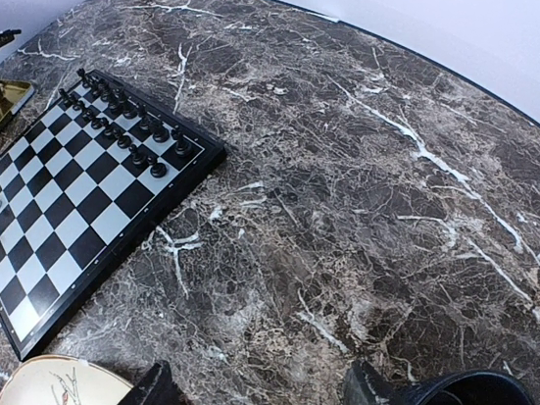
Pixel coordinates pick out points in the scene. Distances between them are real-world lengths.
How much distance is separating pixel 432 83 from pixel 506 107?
98 mm

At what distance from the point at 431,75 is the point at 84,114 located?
0.427 metres

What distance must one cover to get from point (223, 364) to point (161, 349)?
5.3 cm

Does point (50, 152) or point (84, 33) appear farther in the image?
point (84, 33)

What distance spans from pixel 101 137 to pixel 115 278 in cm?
16.5

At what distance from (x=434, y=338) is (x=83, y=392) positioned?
279 mm

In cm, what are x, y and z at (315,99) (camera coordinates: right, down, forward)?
(5.0, -11.2, 35.5)

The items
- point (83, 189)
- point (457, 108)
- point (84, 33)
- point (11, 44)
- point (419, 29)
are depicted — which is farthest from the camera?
point (11, 44)

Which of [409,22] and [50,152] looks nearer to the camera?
[50,152]

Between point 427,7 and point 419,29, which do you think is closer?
point 427,7

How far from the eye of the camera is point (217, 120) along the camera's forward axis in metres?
0.354

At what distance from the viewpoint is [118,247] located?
0.892 ft

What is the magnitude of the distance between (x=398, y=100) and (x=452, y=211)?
0.465ft

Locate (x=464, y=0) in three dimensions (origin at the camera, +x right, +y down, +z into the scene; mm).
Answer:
(233, -241, 306)

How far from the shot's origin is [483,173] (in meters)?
0.287

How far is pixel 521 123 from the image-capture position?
1.030ft

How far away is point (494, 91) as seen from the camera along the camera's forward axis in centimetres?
36.0

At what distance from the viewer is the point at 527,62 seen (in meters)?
0.297

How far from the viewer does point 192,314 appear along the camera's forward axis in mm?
252

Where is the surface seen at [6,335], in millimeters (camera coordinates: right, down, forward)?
(-251, 127, 234)

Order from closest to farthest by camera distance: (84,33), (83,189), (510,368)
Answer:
(510,368), (83,189), (84,33)

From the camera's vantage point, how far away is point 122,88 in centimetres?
38.4

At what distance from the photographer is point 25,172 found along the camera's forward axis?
334 millimetres
